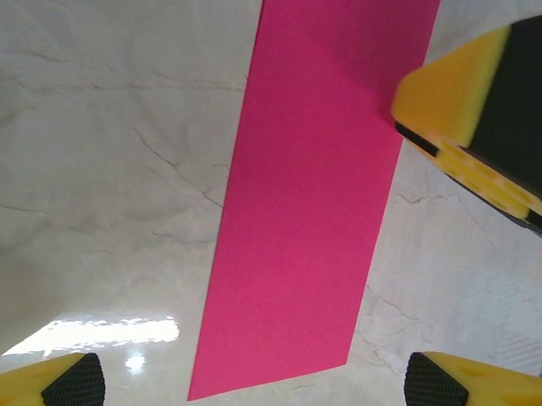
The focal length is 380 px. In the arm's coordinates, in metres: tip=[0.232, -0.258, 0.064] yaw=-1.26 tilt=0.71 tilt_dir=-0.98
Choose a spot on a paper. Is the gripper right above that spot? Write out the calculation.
Paper: pixel (318, 143)
Where the gripper would land: (164, 305)
Offset right in the image ≈ 0.070 m
Offset up in the image ≈ 0.051 m
Image right, in the arm's axes = (cos(yaw), sin(yaw)) = (cos(-1.26), sin(-1.26)) = (0.306, -0.952)
Image up, in the arm's axes = (-sin(yaw), cos(yaw)) = (0.952, 0.306)
Move = offset right × image right + offset up × image up = 0.070 × (0.306, -0.952) + 0.051 × (0.952, 0.306) = (0.070, -0.051) m
Target = tip + move = (0.232, -0.258) + (0.070, -0.051) = (0.302, -0.309) m
Distance to move = √(0.070² + (-0.051)²) = 0.087 m
Lined up (within 0.02 m)? 0.087 ≥ 0.02, so no
